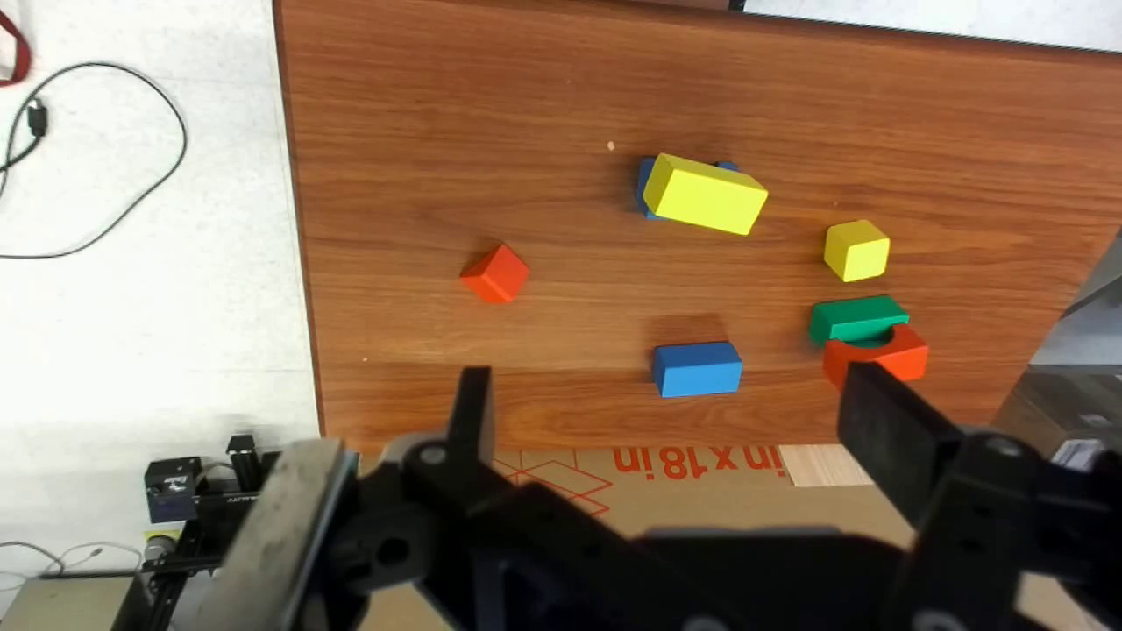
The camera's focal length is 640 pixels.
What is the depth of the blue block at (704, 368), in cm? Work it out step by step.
Real span ≈ 6.9 cm
Edge pixels: (652, 373), (742, 366)
Span in the image = √((742 − 652)² + (373 − 366)²) = 90 px
Depth = focal length × real span / span in the image = 640 × 6.9 / 90 = 49.1 cm
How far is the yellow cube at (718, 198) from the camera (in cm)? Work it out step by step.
Real span ≈ 6.7 cm
Edge pixels: (648, 182), (760, 208)
Span in the image = √((760 − 648)² + (208 − 182)²) = 115 px
Depth = focal length × real span / span in the image = 640 × 6.7 / 115 = 37.3 cm
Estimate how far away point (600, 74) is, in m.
0.380
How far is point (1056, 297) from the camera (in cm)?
52.7
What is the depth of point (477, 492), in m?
0.100
